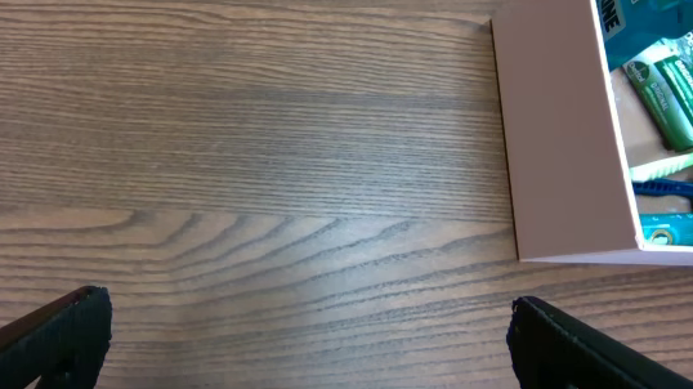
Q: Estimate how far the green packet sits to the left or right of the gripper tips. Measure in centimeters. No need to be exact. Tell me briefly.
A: Approximately 25 cm to the right.
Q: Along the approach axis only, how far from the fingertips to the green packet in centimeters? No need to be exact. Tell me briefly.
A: Still 21 cm.
